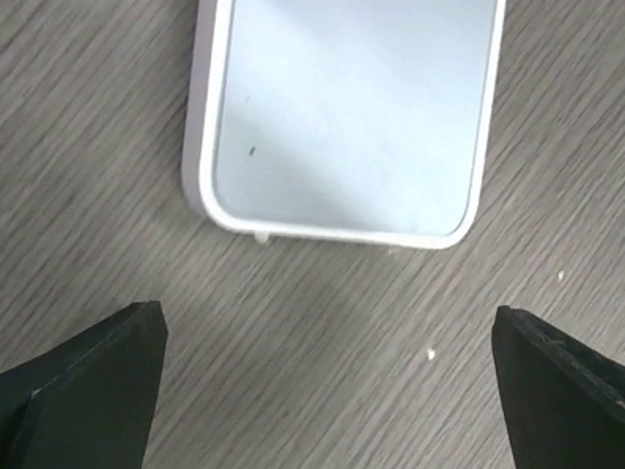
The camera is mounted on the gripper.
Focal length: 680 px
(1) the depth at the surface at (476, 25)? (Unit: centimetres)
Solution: 16.1 cm
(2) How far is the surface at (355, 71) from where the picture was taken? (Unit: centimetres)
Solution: 15.2 cm
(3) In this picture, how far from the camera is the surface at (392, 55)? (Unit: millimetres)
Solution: 154 mm
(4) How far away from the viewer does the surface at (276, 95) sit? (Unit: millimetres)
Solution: 146 mm
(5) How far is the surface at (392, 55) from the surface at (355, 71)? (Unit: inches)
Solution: 0.4 in
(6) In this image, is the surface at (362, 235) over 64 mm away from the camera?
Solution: yes
